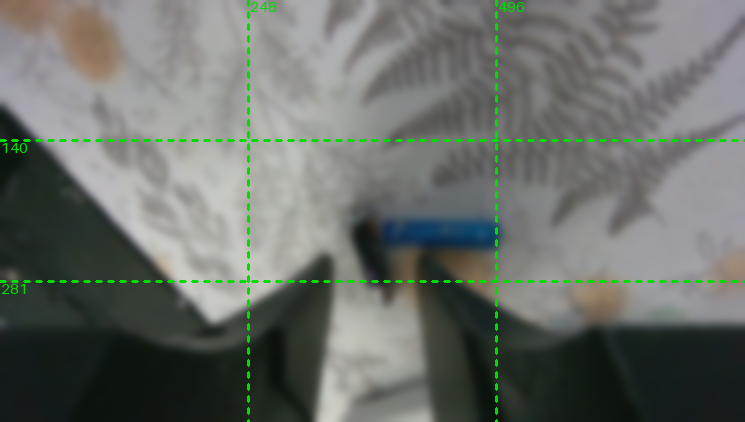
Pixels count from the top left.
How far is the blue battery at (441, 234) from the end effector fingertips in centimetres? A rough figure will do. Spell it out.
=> three centimetres
